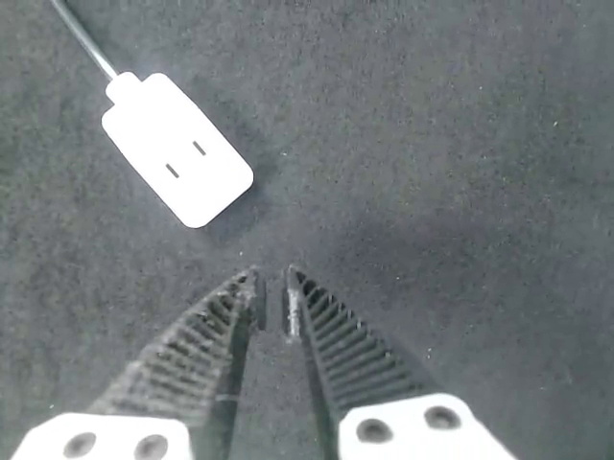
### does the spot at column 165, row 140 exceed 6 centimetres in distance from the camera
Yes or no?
Yes

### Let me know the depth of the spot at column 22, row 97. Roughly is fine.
Roughly 16 centimetres from the viewpoint.

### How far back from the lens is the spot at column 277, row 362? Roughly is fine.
That's 18 centimetres.

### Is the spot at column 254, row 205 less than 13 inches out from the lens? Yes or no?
Yes

